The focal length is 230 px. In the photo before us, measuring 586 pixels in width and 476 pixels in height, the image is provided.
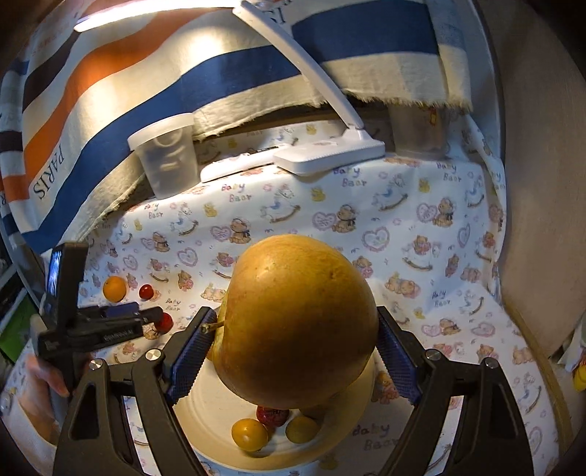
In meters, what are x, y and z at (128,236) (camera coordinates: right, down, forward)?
(-0.268, -0.017, 0.293)

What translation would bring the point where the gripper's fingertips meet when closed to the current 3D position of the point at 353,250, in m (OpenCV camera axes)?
(0.077, -0.032, 0.155)

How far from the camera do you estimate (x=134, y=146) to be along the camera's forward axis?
0.758 feet

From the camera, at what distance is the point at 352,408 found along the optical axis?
0.132m

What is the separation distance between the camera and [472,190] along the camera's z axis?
22.1cm

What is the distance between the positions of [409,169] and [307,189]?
0.125 meters

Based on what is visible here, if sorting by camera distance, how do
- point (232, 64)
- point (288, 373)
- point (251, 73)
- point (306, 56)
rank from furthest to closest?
point (251, 73), point (232, 64), point (306, 56), point (288, 373)

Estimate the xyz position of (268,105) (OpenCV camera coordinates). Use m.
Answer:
(-0.037, -0.210, 0.284)

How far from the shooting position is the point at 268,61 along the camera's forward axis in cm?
24.7

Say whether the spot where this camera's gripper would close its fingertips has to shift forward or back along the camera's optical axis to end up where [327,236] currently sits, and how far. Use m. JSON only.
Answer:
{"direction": "forward", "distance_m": 0.148}

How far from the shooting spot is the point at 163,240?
293 mm

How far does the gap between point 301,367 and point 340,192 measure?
209 millimetres

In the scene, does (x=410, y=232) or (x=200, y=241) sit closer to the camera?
(x=410, y=232)

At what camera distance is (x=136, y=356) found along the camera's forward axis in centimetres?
21.7

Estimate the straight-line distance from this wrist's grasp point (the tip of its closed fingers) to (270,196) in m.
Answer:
0.158

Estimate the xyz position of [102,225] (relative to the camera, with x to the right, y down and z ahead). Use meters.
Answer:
(-0.339, -0.039, 0.291)

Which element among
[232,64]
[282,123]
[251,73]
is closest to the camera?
[232,64]

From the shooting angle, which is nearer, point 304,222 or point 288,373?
point 288,373

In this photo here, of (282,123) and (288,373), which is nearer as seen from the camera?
(288,373)

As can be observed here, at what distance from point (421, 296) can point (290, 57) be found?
33.4 centimetres

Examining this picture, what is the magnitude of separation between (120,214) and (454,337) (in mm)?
501

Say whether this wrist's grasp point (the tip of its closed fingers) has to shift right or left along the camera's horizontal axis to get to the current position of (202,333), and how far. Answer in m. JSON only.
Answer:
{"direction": "left", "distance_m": 0.041}

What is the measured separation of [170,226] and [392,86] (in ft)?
1.043

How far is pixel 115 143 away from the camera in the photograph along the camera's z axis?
8.85 inches

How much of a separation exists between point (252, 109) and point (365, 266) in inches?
10.53

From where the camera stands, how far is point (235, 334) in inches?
2.94

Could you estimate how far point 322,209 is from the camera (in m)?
0.258
